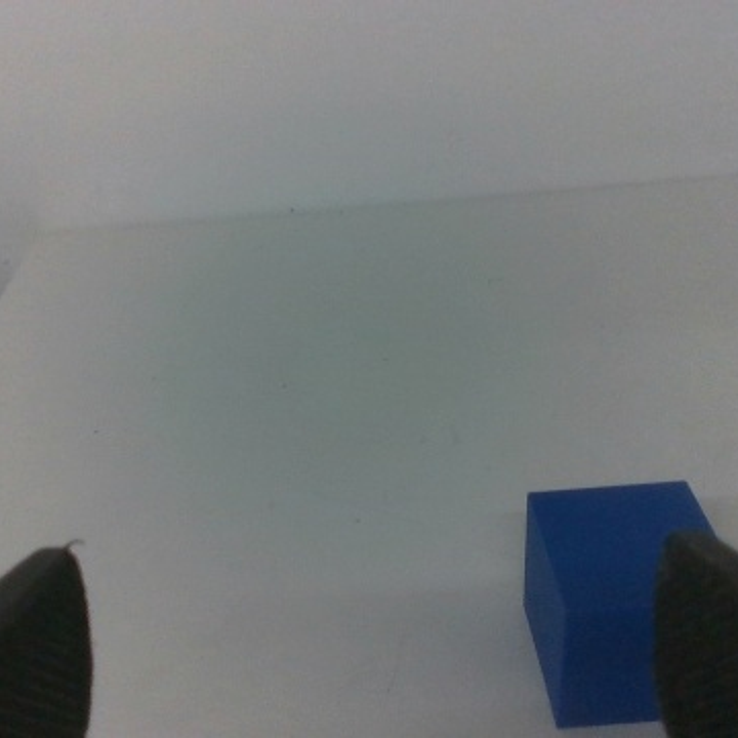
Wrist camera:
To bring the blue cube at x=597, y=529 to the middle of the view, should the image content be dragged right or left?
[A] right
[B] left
B

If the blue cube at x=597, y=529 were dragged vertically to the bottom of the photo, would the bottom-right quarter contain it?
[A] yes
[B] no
A

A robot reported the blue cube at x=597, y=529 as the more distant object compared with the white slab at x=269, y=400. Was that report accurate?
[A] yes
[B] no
B

